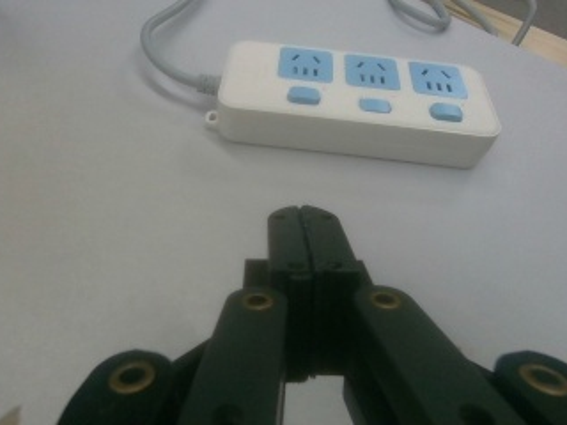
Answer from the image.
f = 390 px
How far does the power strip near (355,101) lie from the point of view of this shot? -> About 229 millimeters.
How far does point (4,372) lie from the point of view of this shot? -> About 151 millimeters.
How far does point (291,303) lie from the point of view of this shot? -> About 81 millimeters.
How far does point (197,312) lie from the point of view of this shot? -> About 175 millimeters.
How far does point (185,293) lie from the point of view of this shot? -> About 180 millimeters.
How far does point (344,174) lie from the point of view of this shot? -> About 234 millimeters.
